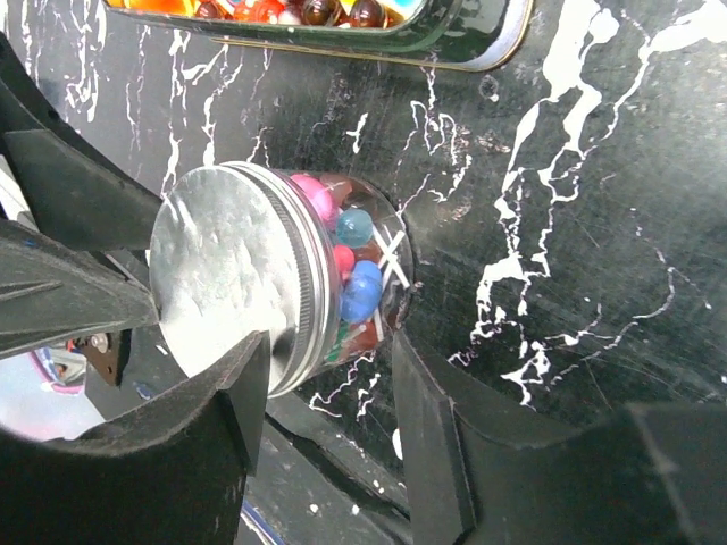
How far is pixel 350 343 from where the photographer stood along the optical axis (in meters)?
0.18

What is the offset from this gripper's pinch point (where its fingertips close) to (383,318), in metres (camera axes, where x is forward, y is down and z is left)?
(0.041, -0.003, -0.017)

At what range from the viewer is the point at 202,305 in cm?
17.1

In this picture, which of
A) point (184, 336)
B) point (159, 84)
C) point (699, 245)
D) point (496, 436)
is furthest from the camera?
point (159, 84)

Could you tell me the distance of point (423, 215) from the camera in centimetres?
19.0

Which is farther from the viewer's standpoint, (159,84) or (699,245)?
(159,84)

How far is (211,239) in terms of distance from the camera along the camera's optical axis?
0.16m

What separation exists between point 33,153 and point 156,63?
105 millimetres

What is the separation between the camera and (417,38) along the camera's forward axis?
0.13 meters

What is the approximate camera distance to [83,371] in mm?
405

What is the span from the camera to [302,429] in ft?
0.85

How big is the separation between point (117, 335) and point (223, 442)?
0.30m

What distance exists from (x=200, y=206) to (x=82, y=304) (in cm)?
6.0

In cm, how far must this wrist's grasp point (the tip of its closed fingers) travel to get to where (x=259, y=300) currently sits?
2.6

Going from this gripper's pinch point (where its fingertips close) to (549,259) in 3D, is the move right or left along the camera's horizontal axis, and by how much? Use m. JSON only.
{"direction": "right", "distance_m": 0.071}

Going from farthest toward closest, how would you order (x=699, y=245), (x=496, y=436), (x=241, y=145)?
(x=241, y=145)
(x=699, y=245)
(x=496, y=436)

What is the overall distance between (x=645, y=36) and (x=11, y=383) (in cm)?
64.4

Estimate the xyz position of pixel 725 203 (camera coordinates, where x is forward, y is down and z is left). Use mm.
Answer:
(136, -18, -96)

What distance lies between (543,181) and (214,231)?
0.358 feet

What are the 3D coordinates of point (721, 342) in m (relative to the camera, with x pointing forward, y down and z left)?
(0.140, 0.019, -0.099)

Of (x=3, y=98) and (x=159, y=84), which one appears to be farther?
(x=159, y=84)

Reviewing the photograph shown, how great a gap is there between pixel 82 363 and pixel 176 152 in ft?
0.77

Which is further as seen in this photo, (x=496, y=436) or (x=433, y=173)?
(x=433, y=173)

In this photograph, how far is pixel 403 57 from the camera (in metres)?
0.17

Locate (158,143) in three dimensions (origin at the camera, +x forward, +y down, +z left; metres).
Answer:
(0.290, -0.078, 0.124)

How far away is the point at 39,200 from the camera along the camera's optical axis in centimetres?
21.7

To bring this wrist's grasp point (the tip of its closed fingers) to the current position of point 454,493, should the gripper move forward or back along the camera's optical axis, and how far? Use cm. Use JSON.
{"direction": "back", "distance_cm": 7.0}
